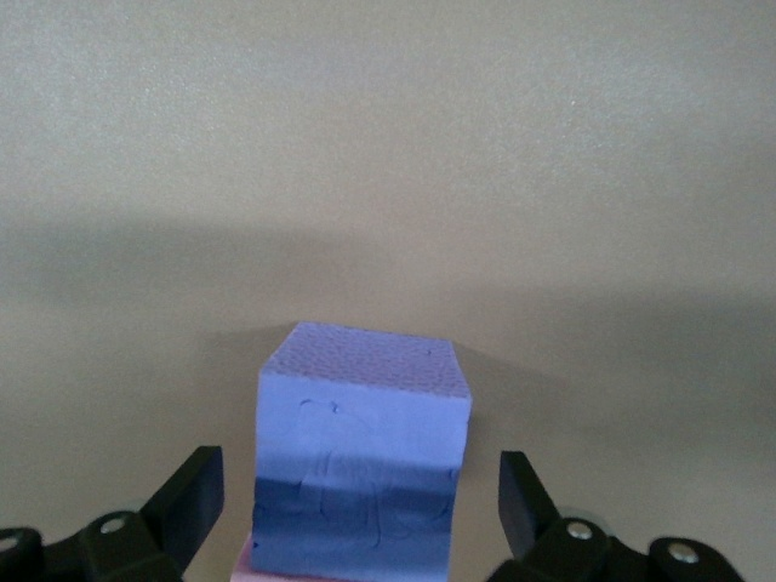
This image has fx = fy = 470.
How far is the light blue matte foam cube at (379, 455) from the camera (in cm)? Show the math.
Actual size ≈ 5.5 cm
Endpoints: (257, 444), (459, 463)
Size in pixels = √((459 − 257)² + (463 − 444)²) = 203 px
Depth = focal length × actual size ÷ size in pixels = 470 × 5.5 ÷ 203 = 12.7 cm
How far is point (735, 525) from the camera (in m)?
0.192
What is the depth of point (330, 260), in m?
0.173
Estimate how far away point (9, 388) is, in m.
0.186
